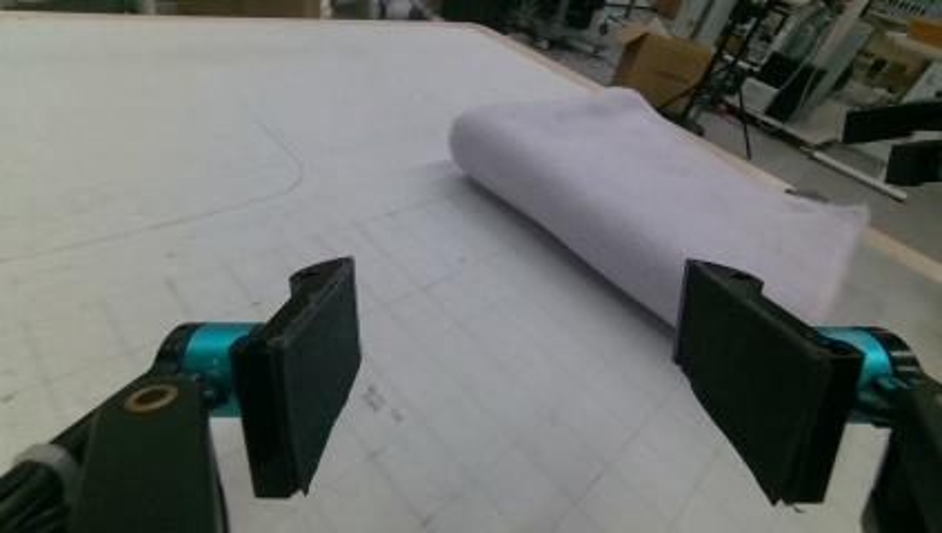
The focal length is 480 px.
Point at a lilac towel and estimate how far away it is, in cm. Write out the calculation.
Pixel: (636, 196)
Endpoints: (464, 113), (835, 299)
Apparent size = √((835 − 464)² + (299 − 113)²) = 415 px
Physical size ≈ 18.9 cm
Distance from the camera = focal length × physical size ÷ apparent size = 480 × 18.9 ÷ 415 = 21.9 cm
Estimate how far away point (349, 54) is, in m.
0.388
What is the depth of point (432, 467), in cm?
14.2
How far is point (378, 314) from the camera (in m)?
0.182
